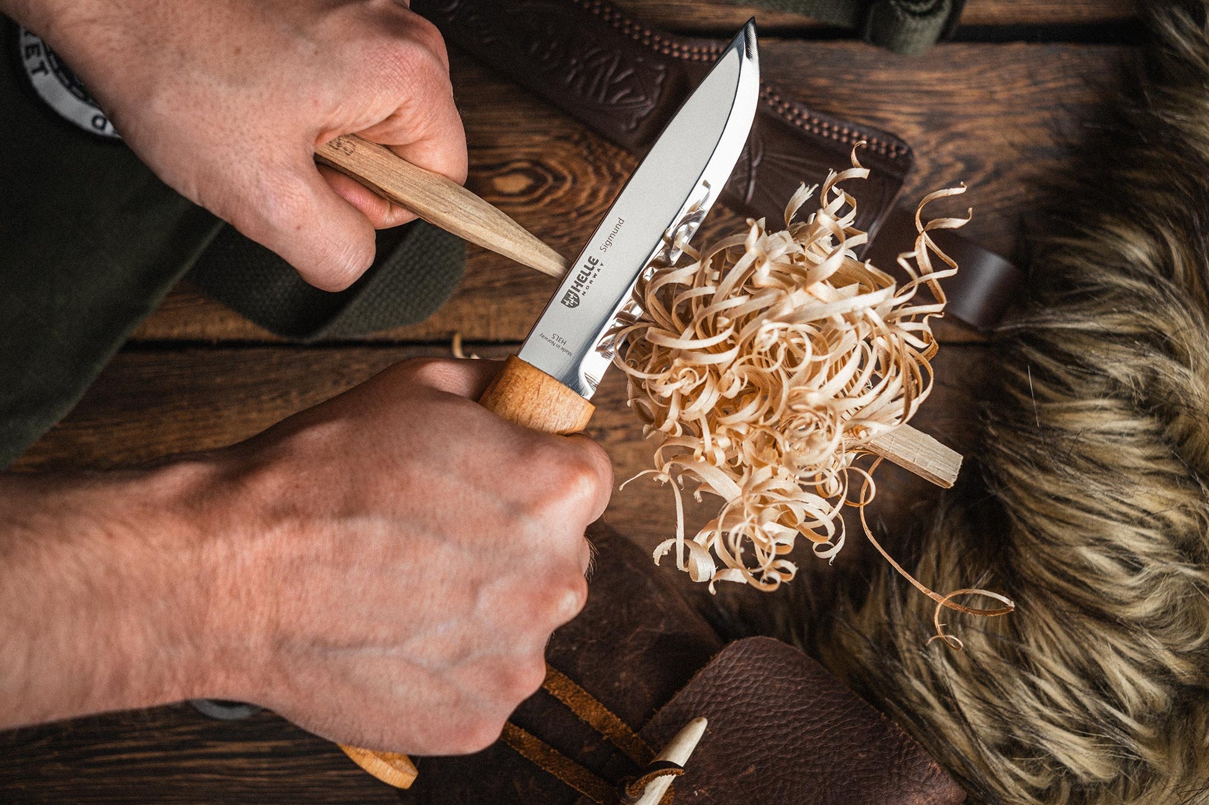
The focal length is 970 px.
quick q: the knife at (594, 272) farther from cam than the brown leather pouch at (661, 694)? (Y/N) N
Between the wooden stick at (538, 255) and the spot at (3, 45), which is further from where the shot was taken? The spot at (3, 45)
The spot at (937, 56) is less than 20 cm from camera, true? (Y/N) N
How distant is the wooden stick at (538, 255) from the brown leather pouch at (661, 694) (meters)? 0.155 m
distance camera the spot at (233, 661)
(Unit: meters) 0.248 m
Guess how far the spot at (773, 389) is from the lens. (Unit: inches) 10.2 in
